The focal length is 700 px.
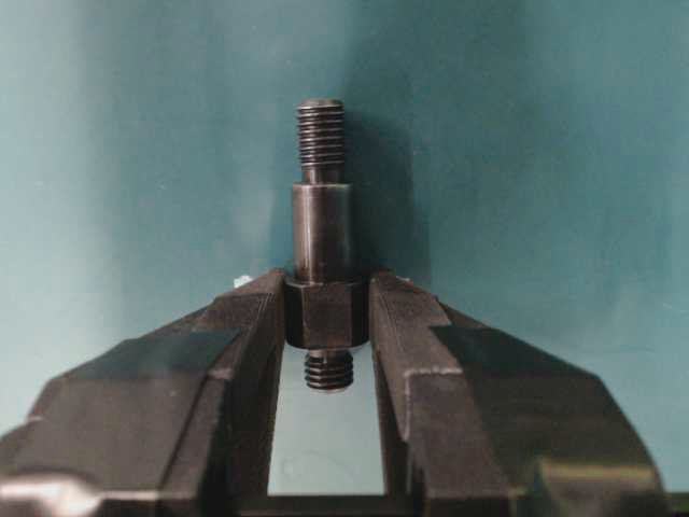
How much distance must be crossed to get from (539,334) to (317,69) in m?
0.084

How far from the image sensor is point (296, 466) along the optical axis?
18.1 cm

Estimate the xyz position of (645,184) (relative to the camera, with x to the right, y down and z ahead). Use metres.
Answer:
(0.072, -0.020, 0.166)

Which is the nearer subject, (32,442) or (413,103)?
(32,442)

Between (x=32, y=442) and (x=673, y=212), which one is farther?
(x=673, y=212)

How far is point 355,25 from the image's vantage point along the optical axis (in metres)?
0.155

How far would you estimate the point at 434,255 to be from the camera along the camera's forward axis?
168 mm

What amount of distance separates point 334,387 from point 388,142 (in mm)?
57

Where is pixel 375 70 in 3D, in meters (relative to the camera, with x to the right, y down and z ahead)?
(0.008, -0.044, 0.157)

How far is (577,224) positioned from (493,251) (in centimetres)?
2.1

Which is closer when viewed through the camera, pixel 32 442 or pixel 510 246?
pixel 32 442

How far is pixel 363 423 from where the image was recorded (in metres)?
0.178

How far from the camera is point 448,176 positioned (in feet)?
0.533

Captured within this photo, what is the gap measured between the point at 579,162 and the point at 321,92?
0.062 m

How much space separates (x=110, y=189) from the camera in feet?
0.534

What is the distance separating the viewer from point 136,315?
0.170m

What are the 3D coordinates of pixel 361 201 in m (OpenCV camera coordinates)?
(0.005, -0.015, 0.163)

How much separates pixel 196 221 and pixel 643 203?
4.19 inches

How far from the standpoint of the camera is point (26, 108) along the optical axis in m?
0.158

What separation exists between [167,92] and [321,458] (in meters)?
0.098

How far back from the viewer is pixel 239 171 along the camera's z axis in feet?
0.533
